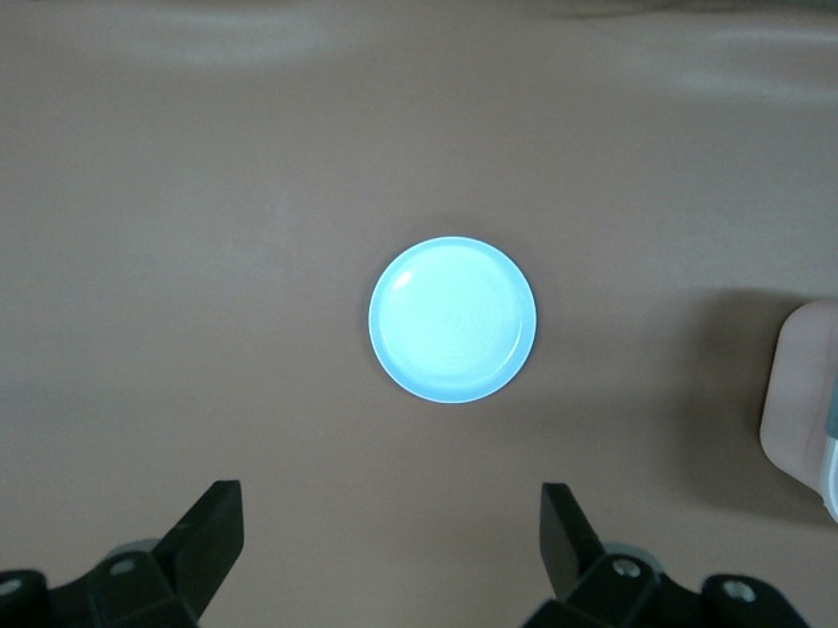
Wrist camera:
width (the blue plate) - 185 millimeters.
